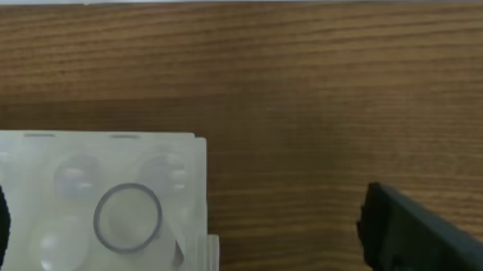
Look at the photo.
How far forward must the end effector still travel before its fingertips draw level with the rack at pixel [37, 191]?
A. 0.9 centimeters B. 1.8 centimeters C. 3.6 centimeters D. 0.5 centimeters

C.

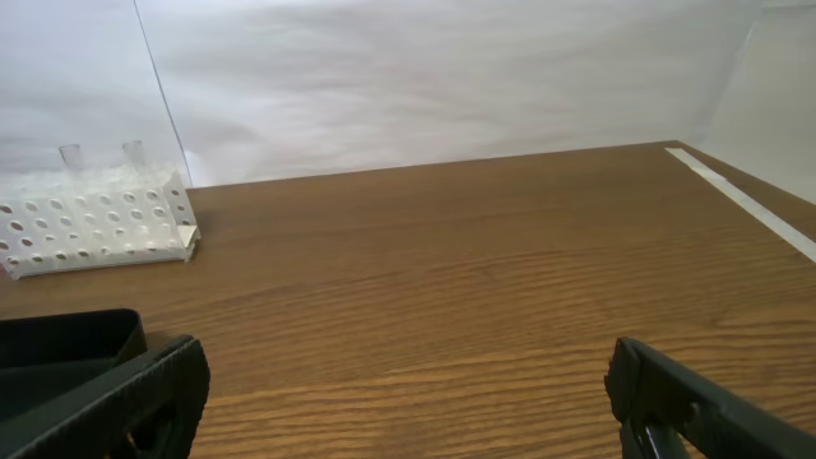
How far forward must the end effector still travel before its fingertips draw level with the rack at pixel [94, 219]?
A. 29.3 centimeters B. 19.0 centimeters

A.

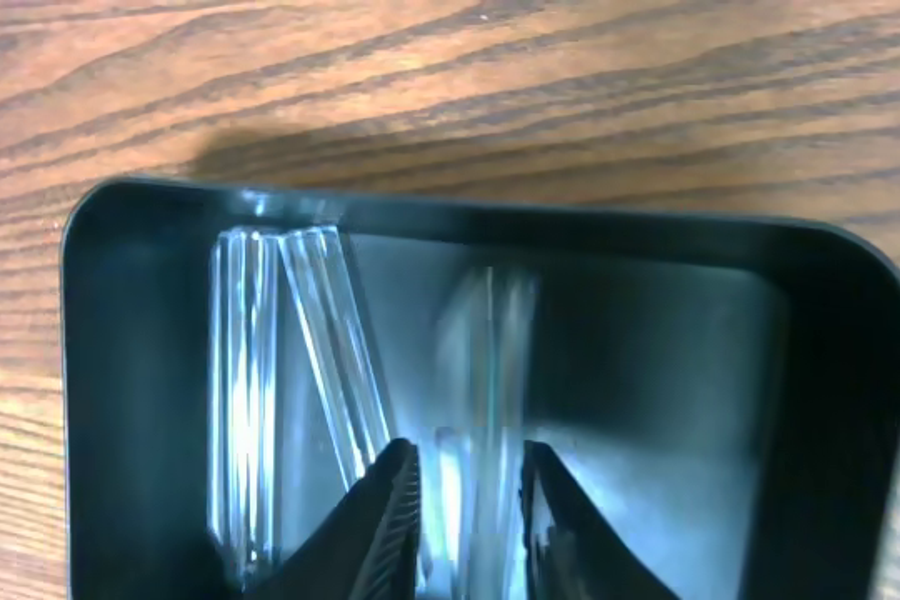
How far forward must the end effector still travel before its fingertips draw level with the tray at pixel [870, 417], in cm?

1.2 centimeters

